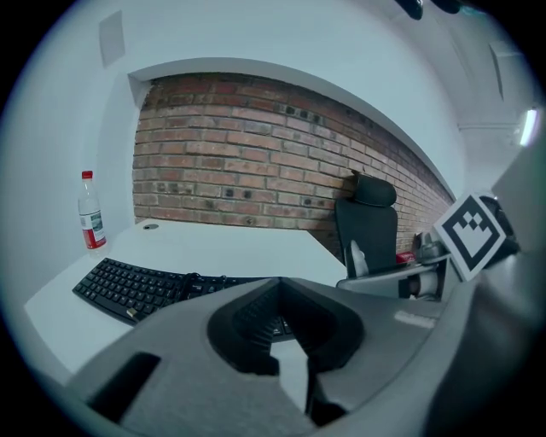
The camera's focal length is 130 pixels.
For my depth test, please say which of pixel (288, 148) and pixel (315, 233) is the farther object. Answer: pixel (315, 233)
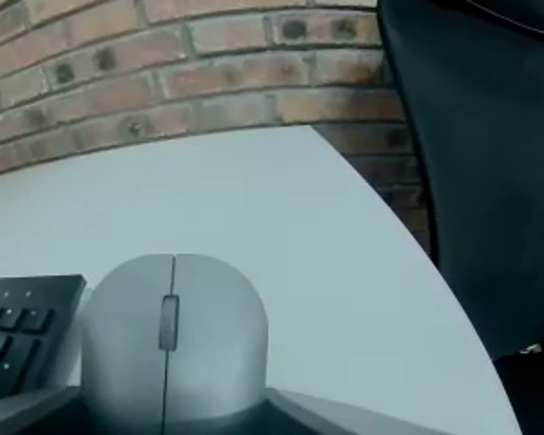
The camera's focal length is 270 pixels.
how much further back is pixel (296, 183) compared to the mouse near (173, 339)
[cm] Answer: about 22.4 centimeters
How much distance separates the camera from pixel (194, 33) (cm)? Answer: about 37.1 centimeters
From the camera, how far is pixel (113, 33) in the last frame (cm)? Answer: about 34.0 centimeters
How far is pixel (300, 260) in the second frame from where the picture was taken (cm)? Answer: about 19.6 centimeters
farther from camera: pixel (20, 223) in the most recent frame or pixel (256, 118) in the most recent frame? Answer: pixel (256, 118) in the most recent frame
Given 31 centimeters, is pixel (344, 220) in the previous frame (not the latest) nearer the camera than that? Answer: no
